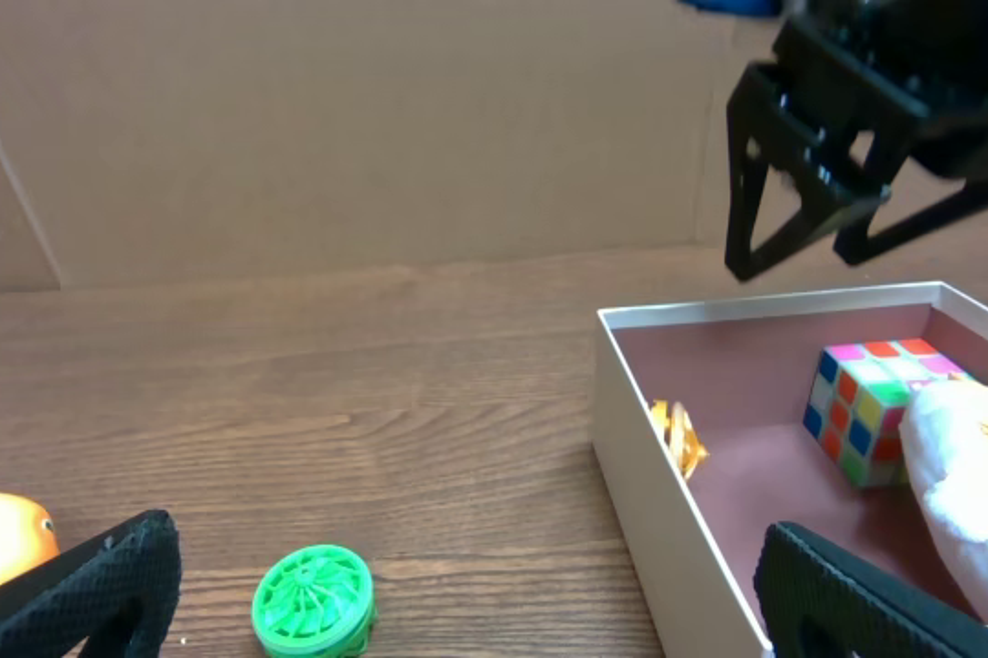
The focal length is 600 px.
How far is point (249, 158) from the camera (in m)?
0.552
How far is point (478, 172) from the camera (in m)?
0.566
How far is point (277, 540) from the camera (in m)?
0.313
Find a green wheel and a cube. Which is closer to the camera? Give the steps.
Green wheel: pixel (313, 611), depth ~ 24.9 cm
Cube: pixel (869, 373), depth ~ 30.8 cm
Compare the depths: 24.9 < 30.8
Answer: green wheel
